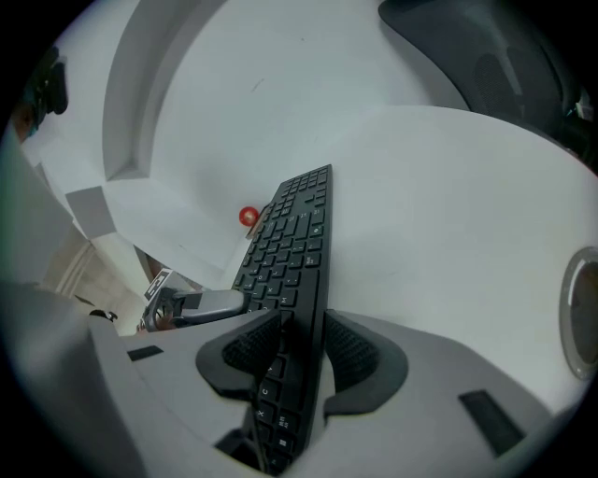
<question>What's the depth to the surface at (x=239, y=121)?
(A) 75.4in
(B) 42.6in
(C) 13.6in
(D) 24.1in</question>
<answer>(C) 13.6in</answer>
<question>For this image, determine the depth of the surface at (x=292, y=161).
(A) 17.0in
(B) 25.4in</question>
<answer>(A) 17.0in</answer>
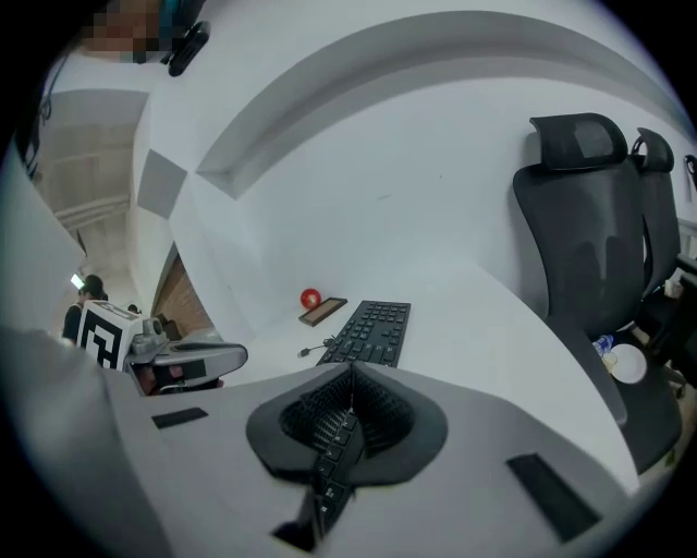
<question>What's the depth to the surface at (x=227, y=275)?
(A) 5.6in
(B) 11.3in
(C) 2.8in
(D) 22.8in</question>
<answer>(D) 22.8in</answer>
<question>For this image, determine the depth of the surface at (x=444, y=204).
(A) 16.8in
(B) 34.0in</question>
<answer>(A) 16.8in</answer>
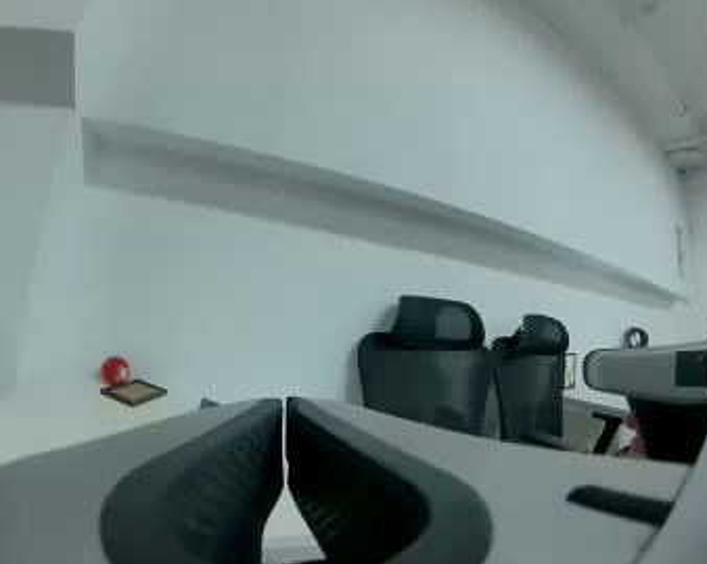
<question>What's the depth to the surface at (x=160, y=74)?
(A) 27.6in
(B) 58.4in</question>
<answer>(A) 27.6in</answer>
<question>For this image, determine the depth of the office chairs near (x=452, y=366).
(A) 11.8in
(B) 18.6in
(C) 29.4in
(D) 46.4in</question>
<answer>(D) 46.4in</answer>
